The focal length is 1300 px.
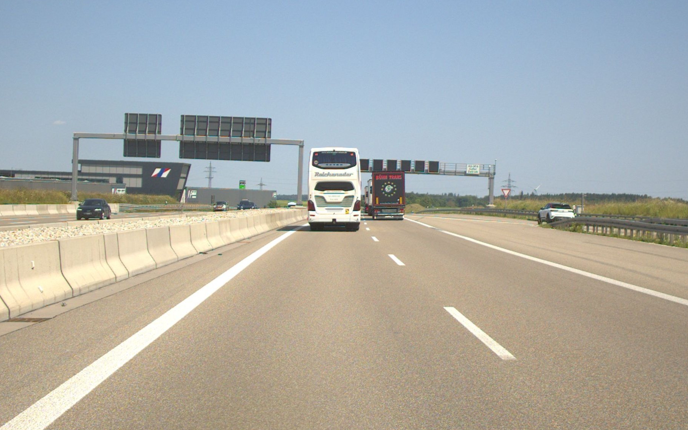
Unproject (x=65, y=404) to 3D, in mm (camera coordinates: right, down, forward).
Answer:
(-2036, 1376, 9512)

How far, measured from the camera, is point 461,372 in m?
11.5

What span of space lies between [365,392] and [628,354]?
3729mm

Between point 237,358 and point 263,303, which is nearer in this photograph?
point 237,358

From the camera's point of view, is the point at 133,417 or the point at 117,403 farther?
the point at 117,403

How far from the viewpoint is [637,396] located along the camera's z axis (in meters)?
10.1

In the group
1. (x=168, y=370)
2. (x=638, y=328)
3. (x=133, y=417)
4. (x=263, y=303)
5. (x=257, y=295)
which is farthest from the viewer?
(x=257, y=295)

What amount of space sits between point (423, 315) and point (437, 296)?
127 inches

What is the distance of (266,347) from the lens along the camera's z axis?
13.2m

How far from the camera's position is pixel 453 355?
12677 millimetres

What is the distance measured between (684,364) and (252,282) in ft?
39.8

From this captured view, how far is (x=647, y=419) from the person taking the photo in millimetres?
9042

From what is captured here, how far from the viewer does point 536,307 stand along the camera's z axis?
1831 cm

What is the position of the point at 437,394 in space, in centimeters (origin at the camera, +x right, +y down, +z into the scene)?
(73, 139, 1017)

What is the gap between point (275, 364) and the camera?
467 inches

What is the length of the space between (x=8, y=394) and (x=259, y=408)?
197 centimetres

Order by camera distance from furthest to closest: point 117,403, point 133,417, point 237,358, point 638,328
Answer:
point 638,328
point 237,358
point 117,403
point 133,417

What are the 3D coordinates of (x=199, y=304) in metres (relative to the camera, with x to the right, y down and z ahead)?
(-2.03, 1.26, 18.33)

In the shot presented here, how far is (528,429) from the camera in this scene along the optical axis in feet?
28.2

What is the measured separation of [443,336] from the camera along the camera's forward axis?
47.3 ft

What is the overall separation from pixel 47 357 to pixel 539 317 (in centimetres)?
713

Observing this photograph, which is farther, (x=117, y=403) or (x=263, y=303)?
(x=263, y=303)

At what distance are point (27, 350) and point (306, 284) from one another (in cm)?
1019
